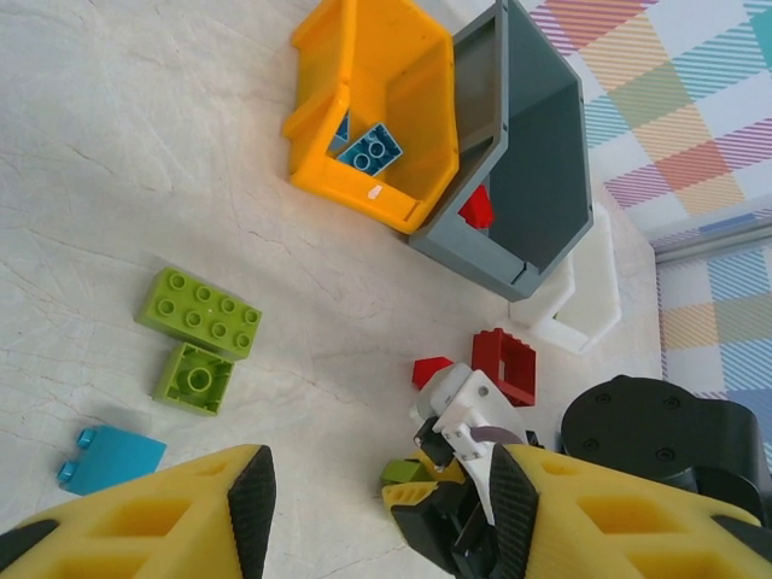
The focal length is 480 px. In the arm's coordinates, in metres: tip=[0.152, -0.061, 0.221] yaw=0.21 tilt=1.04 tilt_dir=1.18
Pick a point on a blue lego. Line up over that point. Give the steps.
Blue lego: pixel (116, 455)
Going straight down, the gripper lands at: (109, 462)
Error right in the image ~ 0.003 m
Error up in the image ~ 0.003 m
Image right, in the arm's axes = (cos(yaw), sin(yaw)) = (cos(0.21), sin(0.21)) = (0.978, 0.208)
Image up, in the arm's axes = (-sin(yaw), cos(yaw)) = (-0.208, 0.978)
Move = error right * image right + error up * image up = 0.003 * (0.978, 0.208) + 0.003 * (-0.208, 0.978) = (0.002, 0.004) m
Goal = tip + move = (0.152, -0.061) + (0.002, 0.004) = (0.154, -0.057) m
Length of the move = sqrt(0.002**2 + 0.004**2) = 0.004 m
Lined up to begin with (within 0.02 m)? 0.004 < 0.02, so yes
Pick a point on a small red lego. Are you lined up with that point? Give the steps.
Small red lego: pixel (499, 355)
Going straight down, the gripper lands at: (109, 462)
Error right in the image ~ 0.315 m
Error up in the image ~ 0.090 m
Image right, in the arm's axes = (cos(yaw), sin(yaw)) = (cos(0.21), sin(0.21)) = (0.978, 0.208)
Image up, in the arm's axes = (-sin(yaw), cos(yaw)) = (-0.208, 0.978)
Move = error right * image right + error up * image up = 0.315 * (0.978, 0.208) + 0.090 * (-0.208, 0.978) = (0.289, 0.154) m
Goal = tip + move = (0.152, -0.061) + (0.289, 0.154) = (0.441, 0.093) m
Length of the move = sqrt(0.289**2 + 0.154**2) = 0.327 m
Lined up (within 0.02 m)? 0.327 >= 0.02, so no
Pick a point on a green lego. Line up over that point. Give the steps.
Green lego: pixel (183, 308)
Going straight down, the gripper lands at: (109, 462)
Error right in the image ~ 0.027 m
Error up in the image ~ 0.081 m
Image right, in the arm's axes = (cos(yaw), sin(yaw)) = (cos(0.21), sin(0.21)) = (0.978, 0.208)
Image up, in the arm's axes = (-sin(yaw), cos(yaw)) = (-0.208, 0.978)
Move = error right * image right + error up * image up = 0.027 * (0.978, 0.208) + 0.081 * (-0.208, 0.978) = (0.010, 0.085) m
Goal = tip + move = (0.152, -0.061) + (0.010, 0.085) = (0.162, 0.024) m
Length of the move = sqrt(0.010**2 + 0.085**2) = 0.086 m
Lined up to begin with (within 0.02 m)? 0.086 >= 0.02, so no
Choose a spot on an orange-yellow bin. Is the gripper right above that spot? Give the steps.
Orange-yellow bin: pixel (376, 59)
Going straight down, the gripper lands at: (109, 462)
Error right in the image ~ 0.164 m
Error up in the image ~ 0.344 m
Image right, in the arm's axes = (cos(yaw), sin(yaw)) = (cos(0.21), sin(0.21)) = (0.978, 0.208)
Image up, in the arm's axes = (-sin(yaw), cos(yaw)) = (-0.208, 0.978)
Move = error right * image right + error up * image up = 0.164 * (0.978, 0.208) + 0.344 * (-0.208, 0.978) = (0.089, 0.371) m
Goal = tip + move = (0.152, -0.061) + (0.089, 0.371) = (0.241, 0.310) m
Length of the move = sqrt(0.089**2 + 0.371**2) = 0.382 m
Lined up (within 0.02 m)? 0.382 >= 0.02, so no
